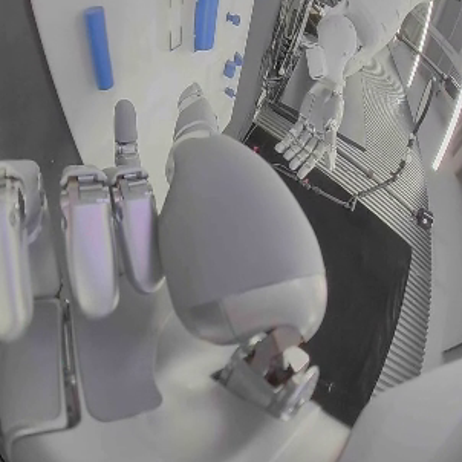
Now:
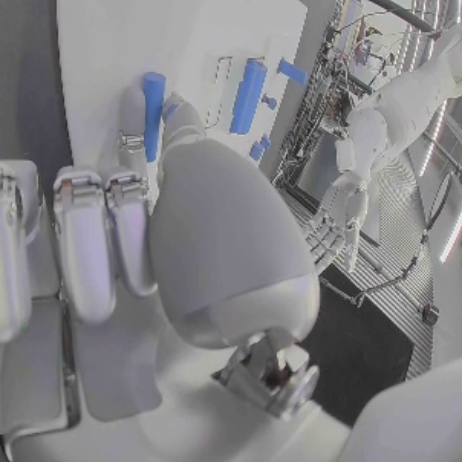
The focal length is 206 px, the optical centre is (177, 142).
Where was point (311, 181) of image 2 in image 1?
[295, 96]
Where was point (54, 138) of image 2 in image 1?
[38, 86]
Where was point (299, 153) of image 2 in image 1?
[280, 71]
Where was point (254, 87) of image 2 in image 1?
[210, 5]
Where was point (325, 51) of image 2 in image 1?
out of view
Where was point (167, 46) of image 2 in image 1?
out of view
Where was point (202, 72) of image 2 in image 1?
[158, 1]
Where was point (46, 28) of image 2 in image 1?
out of view
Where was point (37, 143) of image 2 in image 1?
[25, 93]
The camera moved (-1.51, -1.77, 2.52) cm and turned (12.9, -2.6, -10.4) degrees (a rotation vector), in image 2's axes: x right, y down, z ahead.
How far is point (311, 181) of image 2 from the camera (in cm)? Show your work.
In image 1: (295, 96)
Lens distortion: too large to triangulate
Depth by eye ~ 79.2 cm
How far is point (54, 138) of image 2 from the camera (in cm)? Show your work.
In image 1: (38, 86)
Lens distortion: too large to triangulate
Depth by eye ~ 10.9 cm
